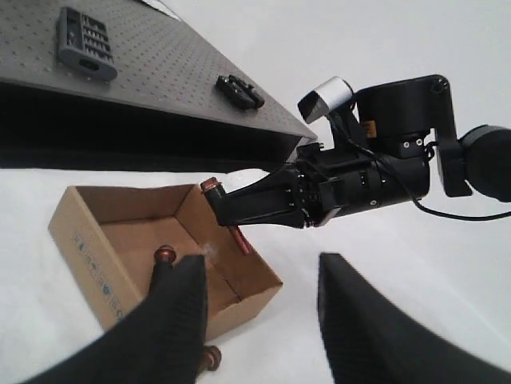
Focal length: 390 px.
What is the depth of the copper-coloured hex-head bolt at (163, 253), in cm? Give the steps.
Real size ≈ 2.0 cm
Endpoints: (155, 252), (176, 255)
Size in the image = √((176 − 155)² + (255 − 252)²) = 21 px
Distance from the camera = focal length × real size ÷ size in the image = 390 × 2.0 ÷ 21 = 37.1 cm
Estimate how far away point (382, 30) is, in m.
0.829
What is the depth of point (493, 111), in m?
0.714
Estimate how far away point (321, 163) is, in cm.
30.4
